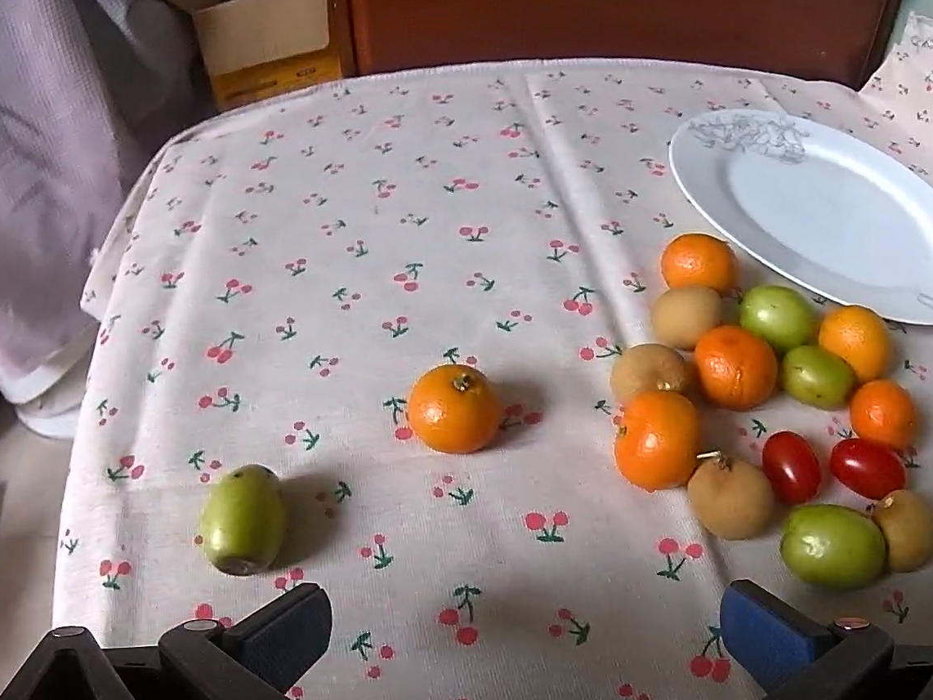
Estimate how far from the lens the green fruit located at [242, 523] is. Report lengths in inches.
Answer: 6.6 inches, roughly.
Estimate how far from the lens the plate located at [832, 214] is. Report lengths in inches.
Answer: 11.9 inches, roughly.
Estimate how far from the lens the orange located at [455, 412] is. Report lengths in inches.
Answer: 7.7 inches, roughly.
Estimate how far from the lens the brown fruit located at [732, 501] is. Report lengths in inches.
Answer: 7.1 inches, roughly.
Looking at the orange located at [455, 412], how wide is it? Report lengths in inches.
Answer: I'd say 1.2 inches.
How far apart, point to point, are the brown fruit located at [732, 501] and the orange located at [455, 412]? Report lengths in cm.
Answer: That's roughly 9.2 centimetres.
